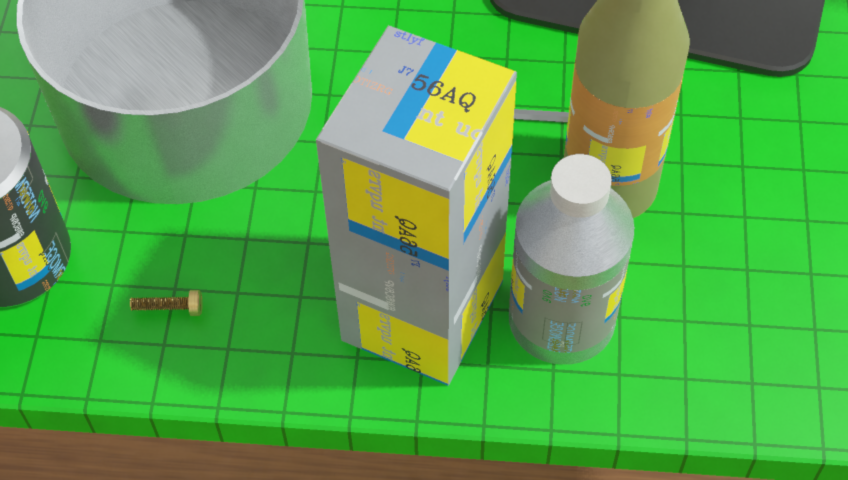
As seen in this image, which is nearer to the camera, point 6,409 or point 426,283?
point 426,283

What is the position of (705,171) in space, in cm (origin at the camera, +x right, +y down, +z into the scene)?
(17.6, -4.3, 91.1)

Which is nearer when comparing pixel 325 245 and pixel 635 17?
pixel 635 17

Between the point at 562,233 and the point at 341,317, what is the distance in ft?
0.487

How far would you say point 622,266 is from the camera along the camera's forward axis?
0.772 m

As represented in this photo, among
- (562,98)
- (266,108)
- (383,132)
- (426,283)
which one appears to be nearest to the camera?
(383,132)

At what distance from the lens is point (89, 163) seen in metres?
0.894

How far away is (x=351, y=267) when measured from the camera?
2.526 ft

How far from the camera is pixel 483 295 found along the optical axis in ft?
2.727

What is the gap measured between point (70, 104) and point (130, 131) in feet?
0.124

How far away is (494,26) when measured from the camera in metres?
0.976

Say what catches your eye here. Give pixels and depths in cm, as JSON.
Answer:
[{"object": "bottle", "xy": [569, 263], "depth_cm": 75.4}, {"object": "box", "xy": [418, 200], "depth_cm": 68.4}]

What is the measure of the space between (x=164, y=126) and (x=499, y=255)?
0.671ft

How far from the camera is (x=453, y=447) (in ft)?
2.721

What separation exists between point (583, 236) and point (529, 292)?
0.059 metres

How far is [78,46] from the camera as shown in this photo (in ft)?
3.139

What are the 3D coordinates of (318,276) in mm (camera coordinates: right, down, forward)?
(-63, 22, 874)

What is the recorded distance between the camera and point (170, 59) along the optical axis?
0.959m
